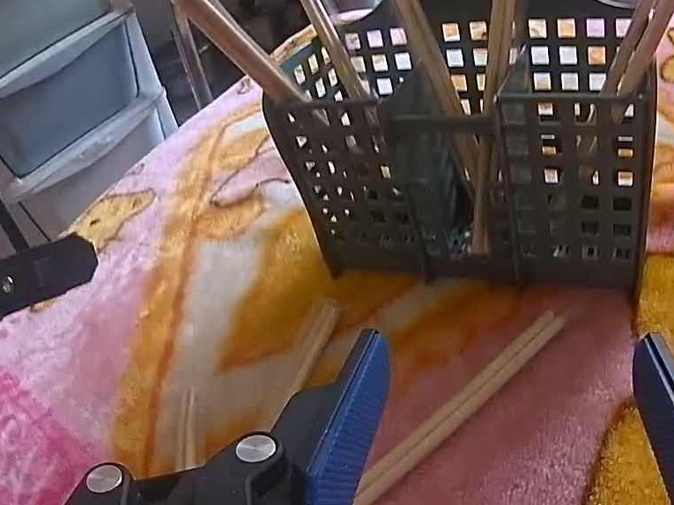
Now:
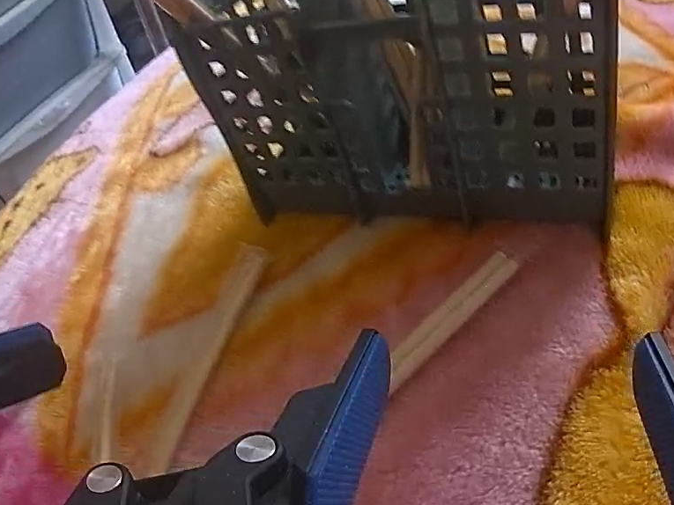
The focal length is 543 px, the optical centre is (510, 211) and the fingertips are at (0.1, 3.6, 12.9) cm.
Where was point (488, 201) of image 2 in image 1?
[537, 268]
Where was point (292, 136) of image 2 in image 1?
[368, 205]
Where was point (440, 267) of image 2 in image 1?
[497, 323]
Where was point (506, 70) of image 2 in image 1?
[559, 161]
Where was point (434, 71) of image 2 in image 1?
[500, 161]
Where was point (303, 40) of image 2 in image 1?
[388, 128]
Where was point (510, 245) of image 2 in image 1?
[556, 306]
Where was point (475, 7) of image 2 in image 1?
[539, 113]
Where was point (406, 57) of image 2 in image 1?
[472, 147]
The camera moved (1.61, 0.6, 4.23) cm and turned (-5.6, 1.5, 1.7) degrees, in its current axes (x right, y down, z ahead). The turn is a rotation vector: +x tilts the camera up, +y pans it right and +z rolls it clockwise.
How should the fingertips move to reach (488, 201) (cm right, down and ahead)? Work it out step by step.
Match in image 1: (537, 268)
Lens distortion: small
Corrected for the turn = (537, 268) rotated by (5.6, -1.5, -1.7) degrees = (524, 214)
Disparity in x = 524 - 488 = 36 px
Pixels from centre = 524 - 510 = 14 px
Depth = (focal length × move right - pixels from centre × move ahead) / disparity = (543 × 1.61 - 14 × 4.23) / 36 = (874.23 - 59.22) / 36 = 815.01 / 36 = 22.6 cm
Right of the camera = (x - centre x) × depth / focal length = (488 - 510) × 22.6 / 543 = -0.9 cm
Down from the camera = (y - centre y) × depth / focal length = (201 - 211) × 22.6 / 543 = -0.4 cm
From the fingertips = (right, down, depth) - fingertips = (-0.9, -0.4, 22.6) - (0.1, 3.6, 12.9) = (-1.0, -4.0, 9.7) cm
Is that point where the fingertips would close? no
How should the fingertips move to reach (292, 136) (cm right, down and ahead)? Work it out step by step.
Match in image 1: (368, 205)
Lens distortion: too large to triangulate
Depth by eye ≈ 21.7 cm
Right of the camera ≈ -9.3 cm
Down from the camera ≈ -3.2 cm
From the fingertips = (right, down, depth) - fingertips = (-9.3, -3.2, 21.7) - (0.1, 3.6, 12.9) = (-9.4, -6.8, 8.8) cm
Is that point where the fingertips would close? no
